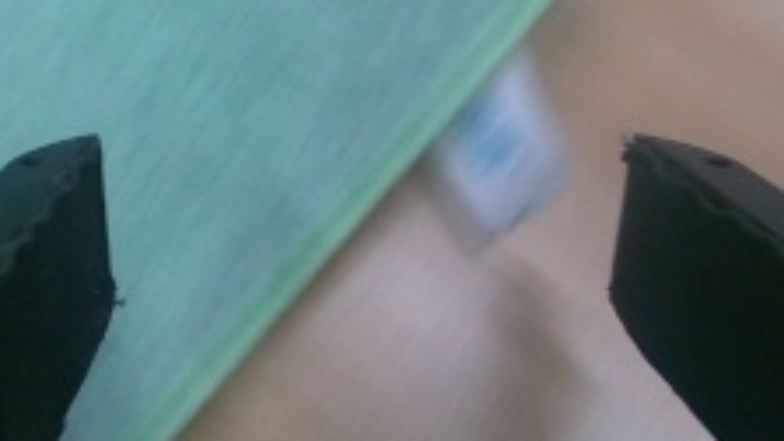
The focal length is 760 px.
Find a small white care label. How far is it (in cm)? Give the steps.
Location: (495, 159)
Endpoints: (470, 102), (540, 207)
Size in the image = sqrt((540 - 470)**2 + (207 - 102)**2) = 126 px
Physical size ~ 2.2 cm
Depth = focal length * physical size / size in the image = 760 * 2.2 / 126 = 13.3 cm
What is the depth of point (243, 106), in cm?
13.9
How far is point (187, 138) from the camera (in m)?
0.14
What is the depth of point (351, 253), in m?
0.13
